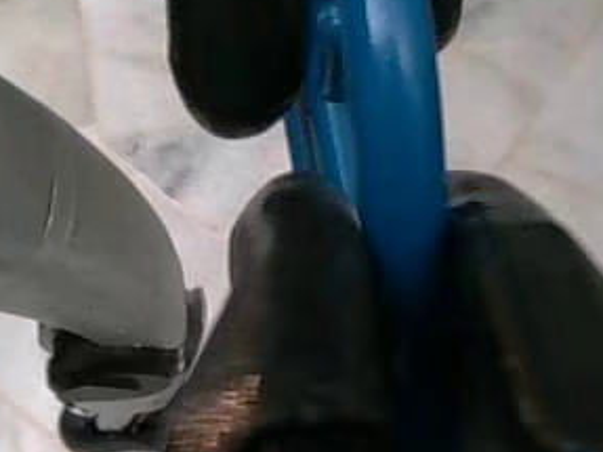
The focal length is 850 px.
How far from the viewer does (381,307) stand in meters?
0.08

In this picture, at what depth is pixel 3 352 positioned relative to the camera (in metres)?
0.85

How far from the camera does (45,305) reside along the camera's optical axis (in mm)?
359

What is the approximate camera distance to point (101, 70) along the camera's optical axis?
39.34 inches

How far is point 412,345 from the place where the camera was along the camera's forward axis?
0.08 m

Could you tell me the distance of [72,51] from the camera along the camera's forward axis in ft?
3.34

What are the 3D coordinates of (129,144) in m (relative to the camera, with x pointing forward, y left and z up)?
(0.941, 0.188, 0.089)

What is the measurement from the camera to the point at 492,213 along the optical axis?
74 millimetres

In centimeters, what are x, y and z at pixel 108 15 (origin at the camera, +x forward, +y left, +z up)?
(104.3, 23.3, 25.3)

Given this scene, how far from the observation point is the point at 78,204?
33.7cm

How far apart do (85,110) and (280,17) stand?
89.9 cm

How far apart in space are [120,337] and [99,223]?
0.09 m

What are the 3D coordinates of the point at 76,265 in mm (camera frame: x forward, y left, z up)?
(343, 90, -17)

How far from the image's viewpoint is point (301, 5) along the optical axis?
11.1cm
